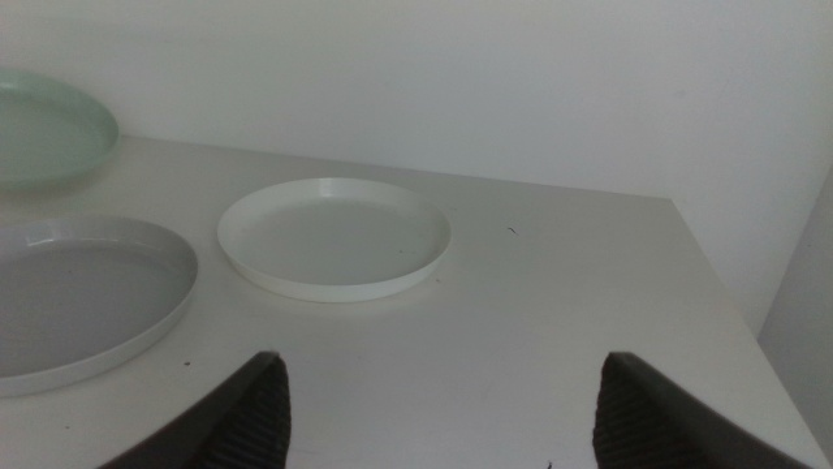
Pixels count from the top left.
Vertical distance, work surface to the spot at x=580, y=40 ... 0.154 metres
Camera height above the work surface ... 0.249 metres
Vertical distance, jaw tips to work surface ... 0.166 metres
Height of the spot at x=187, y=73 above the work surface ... 0.077 metres
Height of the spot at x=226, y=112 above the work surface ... 0.039 metres
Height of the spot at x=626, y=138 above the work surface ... 0.062 metres
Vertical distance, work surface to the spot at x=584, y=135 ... 0.060 metres
